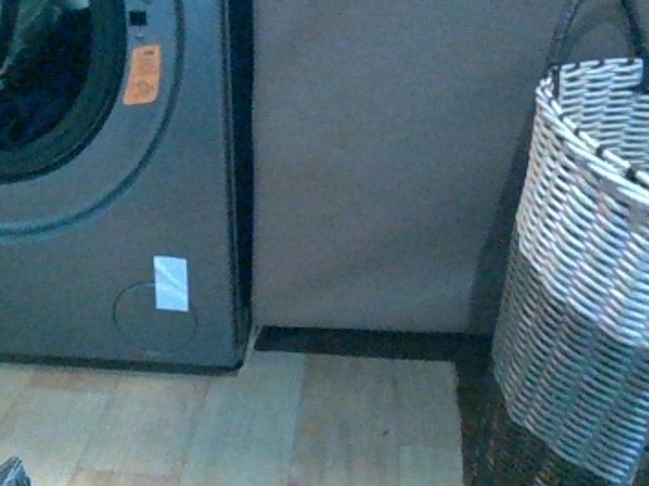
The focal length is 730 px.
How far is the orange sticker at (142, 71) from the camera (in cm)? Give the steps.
Physical size ≈ 6.0 cm
Opposite edges: (142, 46), (142, 103)
Size in the image = 103 − 46 = 57 px
Depth = focal length × physical size ÷ size in the image = 730 × 6.0 ÷ 57 = 76.8 cm
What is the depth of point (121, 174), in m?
0.856
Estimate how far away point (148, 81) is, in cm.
79.0
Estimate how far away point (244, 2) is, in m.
0.781
